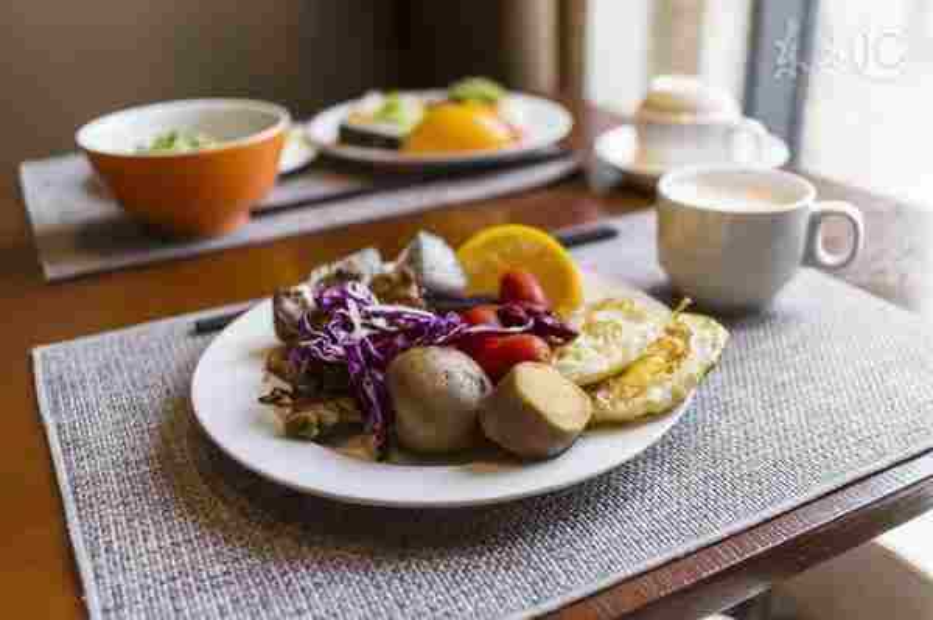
| viewer distance to the gray placemat at 123,243 | 35.5 inches |
| viewer distance to the white coffee cup at 744,233 | 28.5 inches |
| farther object (point 697,362 | point 240,240) | point 240,240 |
| more distant: the orange bowl or point 859,341 | the orange bowl |
| estimated depth of point 694,188 | 30.4 inches |
